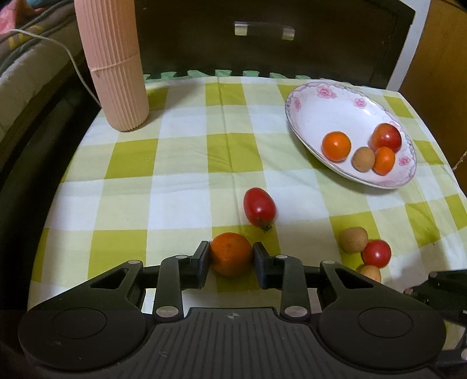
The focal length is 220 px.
What's the oblong tomato at pixel (259, 208)'s width? No need to be exact. Tell me briefly.
About 3 cm.

Of the flowered plate and the ribbed pink cylinder, which sits deeper in the scene? Tell me briefly.
I think the flowered plate.

Checking: how far is the ribbed pink cylinder at pixel (114, 67) from the round tomato at pixel (376, 253)? No need to be exact. Tell me briefly.
Close to 30 cm.

